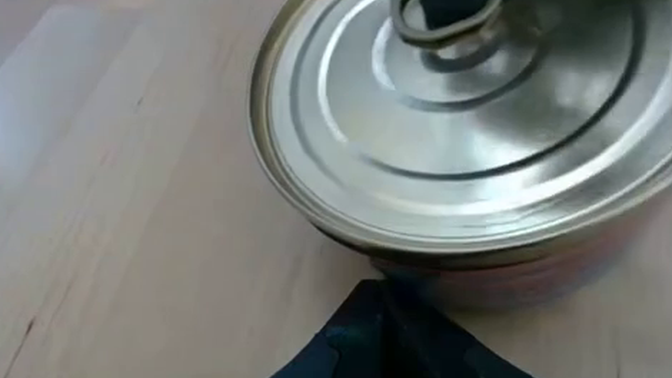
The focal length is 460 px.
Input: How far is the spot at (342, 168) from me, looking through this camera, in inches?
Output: Approximately 3.6 in.
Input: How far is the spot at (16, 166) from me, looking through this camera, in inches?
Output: Approximately 6.1 in.
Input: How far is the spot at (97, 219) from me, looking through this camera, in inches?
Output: Approximately 5.4 in.
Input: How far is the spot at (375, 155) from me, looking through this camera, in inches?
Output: Approximately 3.6 in.
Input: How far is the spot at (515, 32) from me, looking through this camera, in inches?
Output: Approximately 3.6 in.
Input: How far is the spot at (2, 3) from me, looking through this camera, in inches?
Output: Approximately 8.5 in.
